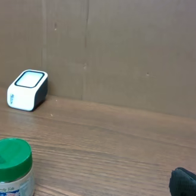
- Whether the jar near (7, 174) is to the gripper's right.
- no
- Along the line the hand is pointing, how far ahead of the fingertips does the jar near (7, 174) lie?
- 11.0 cm
